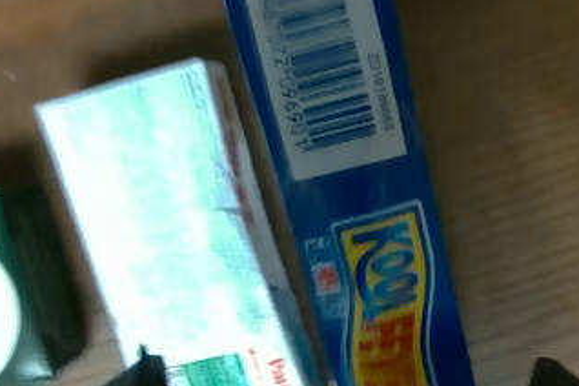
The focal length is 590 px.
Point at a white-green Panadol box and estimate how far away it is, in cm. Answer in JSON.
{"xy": [144, 135], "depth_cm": 16.6}
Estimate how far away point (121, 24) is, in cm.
18.8
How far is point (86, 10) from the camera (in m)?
0.187
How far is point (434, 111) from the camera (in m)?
0.189
